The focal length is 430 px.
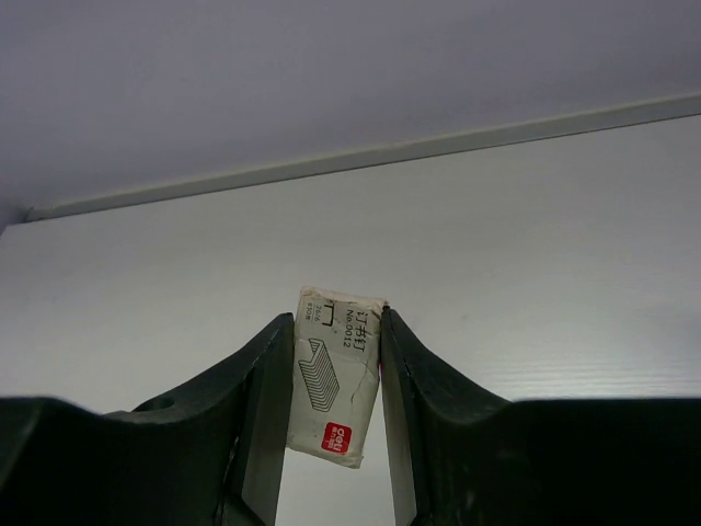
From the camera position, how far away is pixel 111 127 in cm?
55.6

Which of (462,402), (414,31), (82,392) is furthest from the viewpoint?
(82,392)

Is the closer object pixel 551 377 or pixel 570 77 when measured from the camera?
pixel 551 377

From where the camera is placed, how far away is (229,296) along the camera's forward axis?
1.494 feet

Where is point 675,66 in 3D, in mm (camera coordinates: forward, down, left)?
(388, -181, -292)

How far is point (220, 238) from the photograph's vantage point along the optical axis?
0.51m

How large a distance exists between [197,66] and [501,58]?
30.8cm

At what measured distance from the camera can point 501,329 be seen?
0.34 m

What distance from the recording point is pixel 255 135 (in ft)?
1.75

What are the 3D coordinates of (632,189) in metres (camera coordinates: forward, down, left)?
(0.368, -0.066, -0.240)

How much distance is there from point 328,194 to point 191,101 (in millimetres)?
195

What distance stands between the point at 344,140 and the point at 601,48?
10.78 inches

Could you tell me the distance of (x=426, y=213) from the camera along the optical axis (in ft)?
1.40

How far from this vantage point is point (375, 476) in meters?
0.32

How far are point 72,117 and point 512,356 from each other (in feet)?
1.92

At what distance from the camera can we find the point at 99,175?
2.127 ft

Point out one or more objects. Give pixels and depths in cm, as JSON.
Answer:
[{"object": "small staple box", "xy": [334, 384], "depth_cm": 13.4}]

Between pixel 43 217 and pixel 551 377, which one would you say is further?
pixel 43 217
